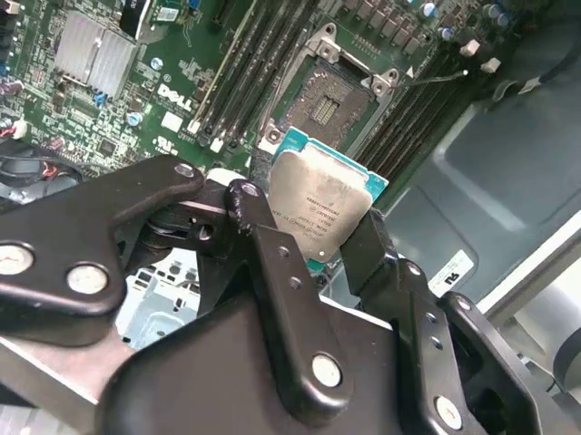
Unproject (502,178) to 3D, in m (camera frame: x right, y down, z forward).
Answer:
(0.128, -0.022, 0.213)

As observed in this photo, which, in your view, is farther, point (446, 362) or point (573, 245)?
point (573, 245)

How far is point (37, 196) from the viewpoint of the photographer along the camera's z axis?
28.1 cm

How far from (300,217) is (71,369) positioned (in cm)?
9.9

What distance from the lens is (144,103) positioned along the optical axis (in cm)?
26.9

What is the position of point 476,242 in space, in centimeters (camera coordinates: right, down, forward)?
(10.7, 1.5, 20.5)

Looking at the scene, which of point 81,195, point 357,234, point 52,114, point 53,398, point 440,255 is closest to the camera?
point 53,398

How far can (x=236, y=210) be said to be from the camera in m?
0.10

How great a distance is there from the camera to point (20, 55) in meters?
0.25

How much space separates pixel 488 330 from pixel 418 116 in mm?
211

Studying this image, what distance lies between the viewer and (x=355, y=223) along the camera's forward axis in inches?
5.73

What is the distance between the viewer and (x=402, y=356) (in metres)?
0.08

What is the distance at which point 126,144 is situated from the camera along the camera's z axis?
0.930 ft

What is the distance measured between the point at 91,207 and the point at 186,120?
216mm

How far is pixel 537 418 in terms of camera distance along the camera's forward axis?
80 millimetres

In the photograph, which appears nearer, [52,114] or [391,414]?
[391,414]

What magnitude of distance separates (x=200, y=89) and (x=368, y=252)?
0.20m

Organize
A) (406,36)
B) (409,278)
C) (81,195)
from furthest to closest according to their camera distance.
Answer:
(406,36) > (409,278) > (81,195)

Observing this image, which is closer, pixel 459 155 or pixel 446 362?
pixel 446 362

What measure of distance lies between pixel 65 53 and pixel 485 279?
0.974 ft

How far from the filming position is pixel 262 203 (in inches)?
4.34

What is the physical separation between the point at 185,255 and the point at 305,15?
231 millimetres

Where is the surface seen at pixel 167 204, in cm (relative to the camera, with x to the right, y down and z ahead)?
(-3.2, -0.3, 9.4)
